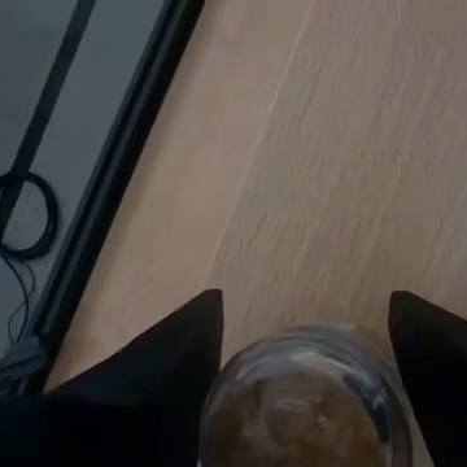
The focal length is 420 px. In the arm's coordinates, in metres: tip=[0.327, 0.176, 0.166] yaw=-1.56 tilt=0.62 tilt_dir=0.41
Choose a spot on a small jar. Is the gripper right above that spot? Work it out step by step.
Small jar: at (302, 356)
Where the gripper would land: (326, 315)
Error right in the image ~ 0.005 m (measured parallel to the ground, though from here the point appears left of the landing spot)
Error up in the image ~ -0.009 m
Image right, in the arm's axes = (cos(yaw), sin(yaw)) = (cos(-1.56), sin(-1.56)) = (0.011, -1.000)
Image up, in the arm's axes = (-sin(yaw), cos(yaw)) = (1.000, 0.011)
Move = error right * image right + error up * image up = 0.005 * (0.011, -1.000) + (-0.009) * (1.000, 0.011) = (-0.009, -0.005) m
Target = tip + move = (0.327, 0.176) + (-0.009, -0.005) = (0.318, 0.171) m
Length of the move = sqrt((-0.009)**2 + (-0.005)**2) = 0.010 m
Lined up (within 0.02 m)? 0.010 < 0.02, so yes
